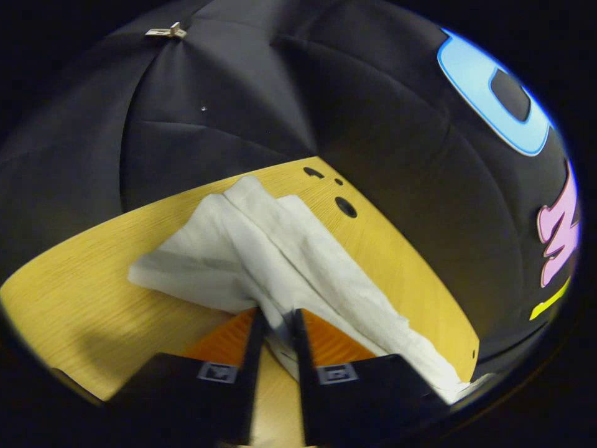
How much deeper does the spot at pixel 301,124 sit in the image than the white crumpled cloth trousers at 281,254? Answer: 26.0 cm.
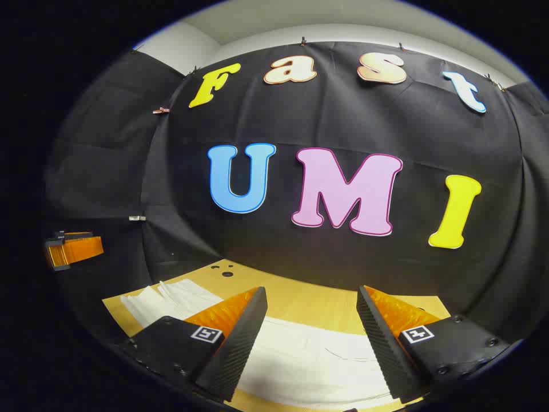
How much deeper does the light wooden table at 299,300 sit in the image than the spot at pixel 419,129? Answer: 19.0 cm.
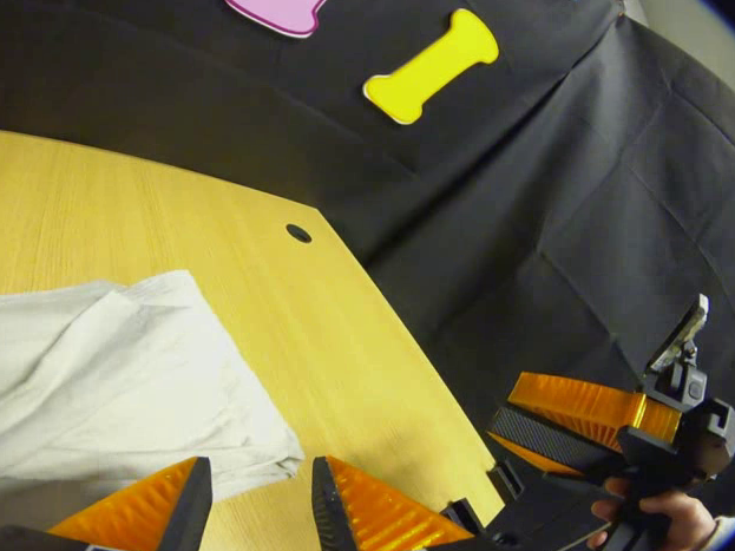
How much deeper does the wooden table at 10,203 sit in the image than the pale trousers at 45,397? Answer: 10.0 cm.
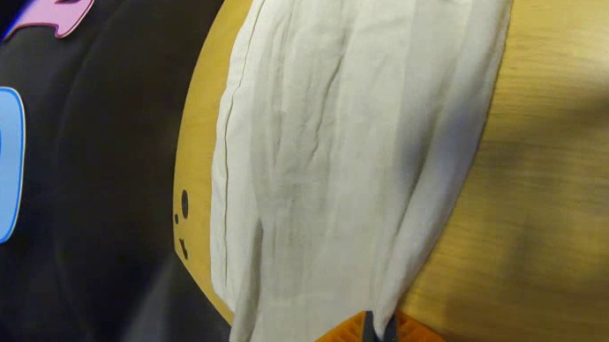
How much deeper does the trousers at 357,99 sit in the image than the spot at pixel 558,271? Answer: 9.2 cm.
